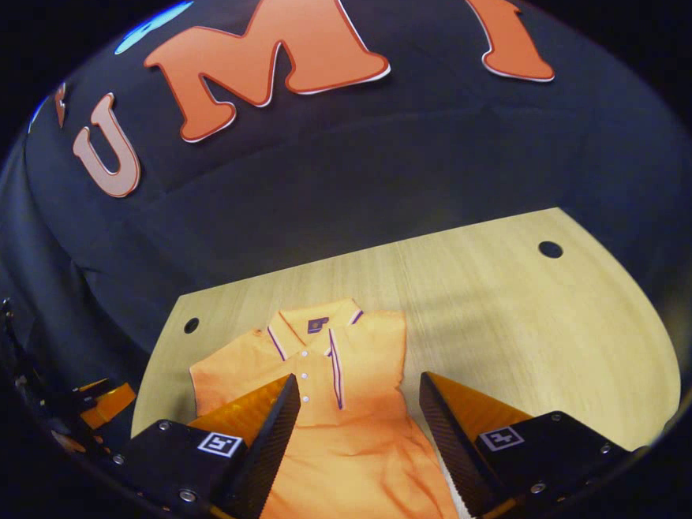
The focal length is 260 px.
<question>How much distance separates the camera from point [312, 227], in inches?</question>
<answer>I'd say 19.2 in.</answer>
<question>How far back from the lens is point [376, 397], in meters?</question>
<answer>About 0.266 m.</answer>
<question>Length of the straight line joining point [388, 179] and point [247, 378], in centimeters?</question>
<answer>Around 43.8 cm, point to point.</answer>
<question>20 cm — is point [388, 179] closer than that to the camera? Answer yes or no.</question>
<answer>No</answer>
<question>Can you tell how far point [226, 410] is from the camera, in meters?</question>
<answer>I'd say 0.091 m.</answer>
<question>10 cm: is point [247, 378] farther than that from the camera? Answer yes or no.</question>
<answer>Yes</answer>
